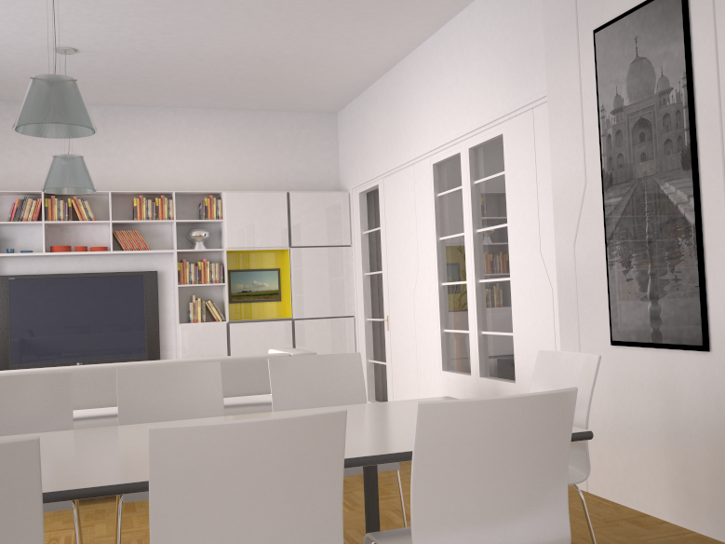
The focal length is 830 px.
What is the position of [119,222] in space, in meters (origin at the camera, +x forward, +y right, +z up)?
(9.00, -2.62, 0.54)

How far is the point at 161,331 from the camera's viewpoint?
9.36 m

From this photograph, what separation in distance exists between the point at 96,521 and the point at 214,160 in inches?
221

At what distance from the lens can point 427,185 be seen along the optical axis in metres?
7.48

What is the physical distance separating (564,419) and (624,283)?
234 centimetres

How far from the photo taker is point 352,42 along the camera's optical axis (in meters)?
7.39

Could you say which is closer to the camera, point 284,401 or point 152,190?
point 284,401

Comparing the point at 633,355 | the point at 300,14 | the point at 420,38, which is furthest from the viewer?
the point at 420,38

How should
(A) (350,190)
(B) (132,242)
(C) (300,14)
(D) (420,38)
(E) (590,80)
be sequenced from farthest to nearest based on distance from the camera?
1. (A) (350,190)
2. (B) (132,242)
3. (D) (420,38)
4. (C) (300,14)
5. (E) (590,80)

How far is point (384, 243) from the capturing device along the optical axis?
862 centimetres

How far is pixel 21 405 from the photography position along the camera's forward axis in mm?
3697

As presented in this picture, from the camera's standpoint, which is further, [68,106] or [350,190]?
[350,190]

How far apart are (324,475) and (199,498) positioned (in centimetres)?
31

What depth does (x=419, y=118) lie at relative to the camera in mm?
7621

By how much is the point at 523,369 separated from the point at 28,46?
197 inches

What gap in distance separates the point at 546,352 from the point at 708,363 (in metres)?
0.85

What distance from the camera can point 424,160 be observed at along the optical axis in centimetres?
752

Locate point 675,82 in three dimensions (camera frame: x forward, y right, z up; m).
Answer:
(3.95, 1.52, 0.92)

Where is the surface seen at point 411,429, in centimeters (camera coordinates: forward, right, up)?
(295, 18, -56)

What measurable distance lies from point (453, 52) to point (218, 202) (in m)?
3.64

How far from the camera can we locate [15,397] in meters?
3.71

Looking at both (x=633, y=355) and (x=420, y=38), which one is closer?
(x=633, y=355)

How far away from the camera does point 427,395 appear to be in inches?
301
